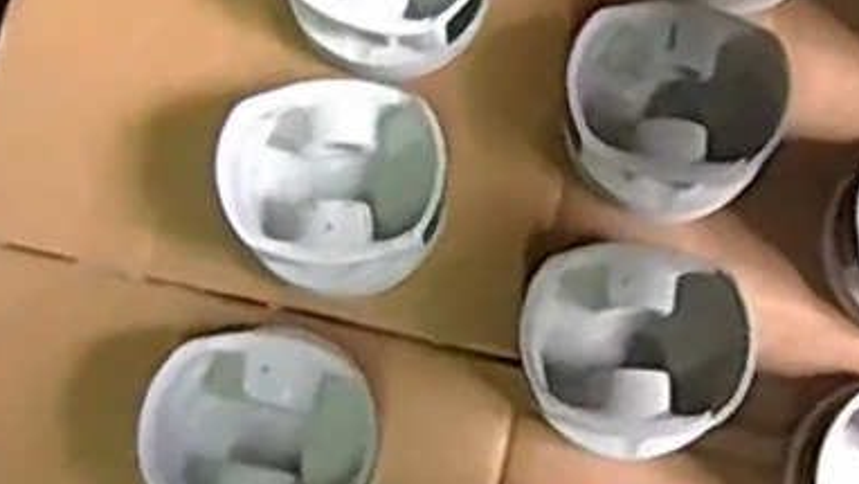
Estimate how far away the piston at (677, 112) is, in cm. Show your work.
Opposite edges: (564, 106), (789, 106)
Real span ≈ 8.1 cm
Span in pixels = 789 - 564 = 225 px
Focal length ≈ 1410 px
Depth = focal length * real span / span in pixels = 1410 * 8.1 / 225 = 50.8 cm
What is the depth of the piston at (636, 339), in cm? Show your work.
Opposite edges: (517, 350), (755, 350)
Real span ≈ 8.1 cm
Span in pixels = 755 - 517 = 238 px
Depth = focal length * real span / span in pixels = 1410 * 8.1 / 238 = 48.0 cm
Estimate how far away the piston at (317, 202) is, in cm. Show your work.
Opposite edges: (213, 185), (446, 185)
Real span ≈ 8.3 cm
Span in pixels = 446 - 213 = 233 px
Depth = focal length * real span / span in pixels = 1410 * 8.3 / 233 = 50.2 cm
